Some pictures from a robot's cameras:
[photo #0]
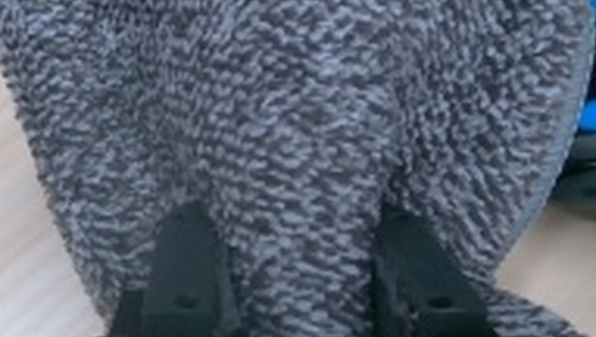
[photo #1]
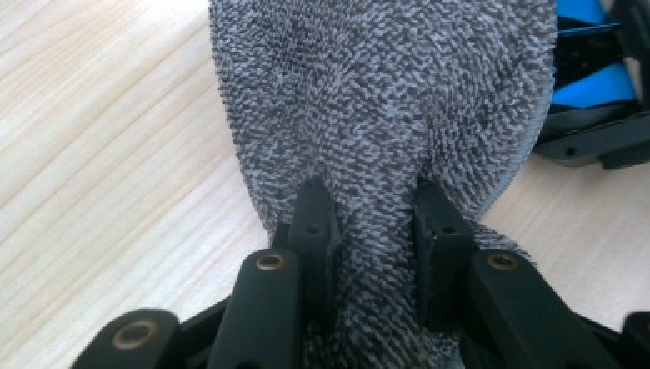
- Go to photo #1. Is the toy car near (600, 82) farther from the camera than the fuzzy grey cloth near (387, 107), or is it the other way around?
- Of the toy car near (600, 82) and the fuzzy grey cloth near (387, 107), the more distant from the viewpoint is the toy car.
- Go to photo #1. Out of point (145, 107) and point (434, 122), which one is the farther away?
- Comparing point (145, 107) with point (434, 122), the object at greater depth is point (145, 107).
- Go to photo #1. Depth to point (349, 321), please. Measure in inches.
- As far as I can tell, point (349, 321) is 3.1 inches from the camera.
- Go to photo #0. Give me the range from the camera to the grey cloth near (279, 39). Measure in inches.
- The grey cloth near (279, 39) has a depth from the camera of 3.5 inches.
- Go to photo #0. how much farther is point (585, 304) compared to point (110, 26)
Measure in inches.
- From the camera, point (585, 304) is more distant than point (110, 26) by 3.3 inches.
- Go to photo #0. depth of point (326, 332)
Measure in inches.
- The image puts point (326, 332) at a depth of 3.1 inches.
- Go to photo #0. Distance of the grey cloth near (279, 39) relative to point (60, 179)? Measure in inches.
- The distance from point (60, 179) to the grey cloth near (279, 39) is 1.5 inches.
